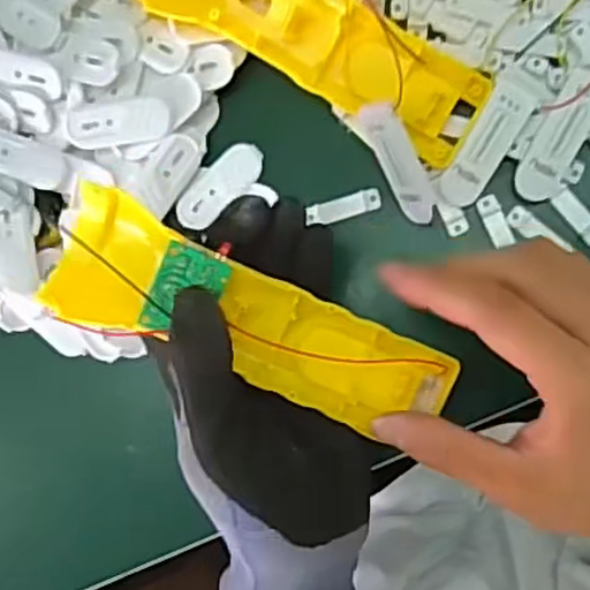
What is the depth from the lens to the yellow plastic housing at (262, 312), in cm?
30.4
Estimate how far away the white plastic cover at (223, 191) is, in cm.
36.5
